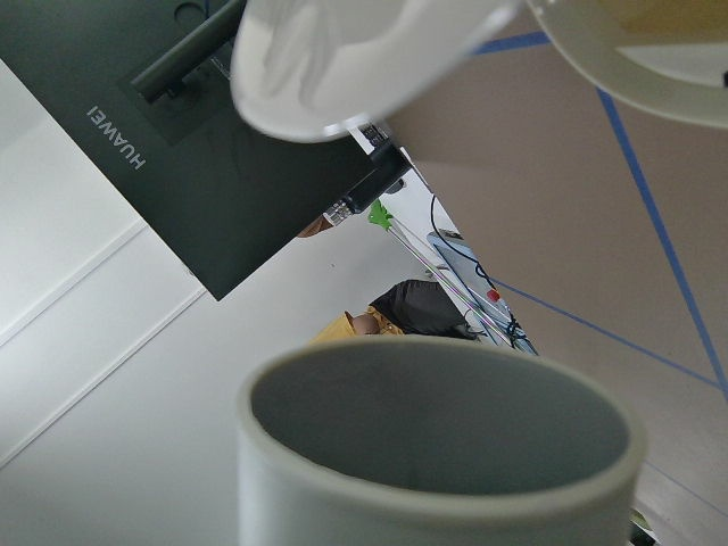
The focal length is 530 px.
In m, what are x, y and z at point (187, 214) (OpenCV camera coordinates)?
(-0.256, -0.082, 0.757)

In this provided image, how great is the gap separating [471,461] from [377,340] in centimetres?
4.1

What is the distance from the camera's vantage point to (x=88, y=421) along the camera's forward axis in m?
2.574

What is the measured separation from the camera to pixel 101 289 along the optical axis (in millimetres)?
2458

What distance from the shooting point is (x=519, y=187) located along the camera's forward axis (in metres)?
0.572

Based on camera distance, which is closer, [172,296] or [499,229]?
[499,229]

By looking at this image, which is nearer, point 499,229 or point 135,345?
point 499,229

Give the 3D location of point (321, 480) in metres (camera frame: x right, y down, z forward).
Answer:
(-0.007, 0.033, 0.083)

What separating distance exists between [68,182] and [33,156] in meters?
0.169

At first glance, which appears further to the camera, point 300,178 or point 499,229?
point 300,178

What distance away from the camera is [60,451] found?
256.0 cm

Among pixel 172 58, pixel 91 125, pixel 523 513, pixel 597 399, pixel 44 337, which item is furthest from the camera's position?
pixel 44 337

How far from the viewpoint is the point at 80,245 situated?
7.824 feet

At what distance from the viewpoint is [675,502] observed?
961 mm

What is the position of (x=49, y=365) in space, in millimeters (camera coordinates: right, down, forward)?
(-1478, 442, 2456)

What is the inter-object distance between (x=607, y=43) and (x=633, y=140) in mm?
248

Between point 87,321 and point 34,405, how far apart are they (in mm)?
473

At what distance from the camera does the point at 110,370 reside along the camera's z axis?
8.366ft

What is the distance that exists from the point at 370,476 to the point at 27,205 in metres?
2.620

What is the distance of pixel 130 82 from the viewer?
2.477ft

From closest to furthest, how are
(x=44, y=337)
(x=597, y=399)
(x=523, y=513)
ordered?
(x=523, y=513)
(x=597, y=399)
(x=44, y=337)

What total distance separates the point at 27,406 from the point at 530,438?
2.906 meters

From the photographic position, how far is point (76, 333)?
2.465 meters
